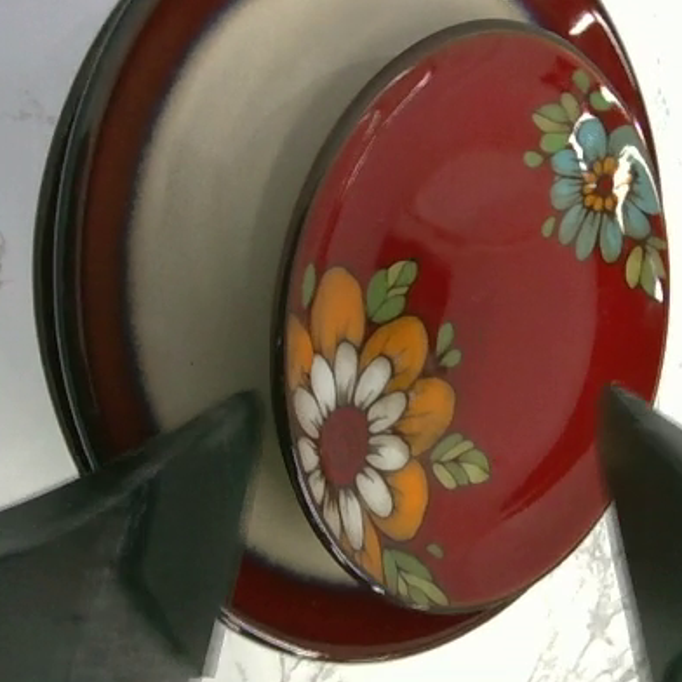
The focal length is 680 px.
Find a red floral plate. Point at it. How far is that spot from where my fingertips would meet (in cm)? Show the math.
Where the fingertips would meet: at (424, 404), depth ≈ 14.9 cm
Red floral plate: at (475, 274), depth ≈ 19.0 cm
Forward = object depth − fingertip depth = 19.0 − 14.9 = 4.1 cm
Right of the fingertips ≈ 1.4 cm
Down from the fingertips ≈ -3.1 cm
Distance = √(forward² + right² + down²) = √(4.1² + 1.4² + (-3.1)²) = 5.3 cm
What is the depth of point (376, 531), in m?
0.169
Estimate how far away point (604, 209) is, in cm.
22.2
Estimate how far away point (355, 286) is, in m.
0.160
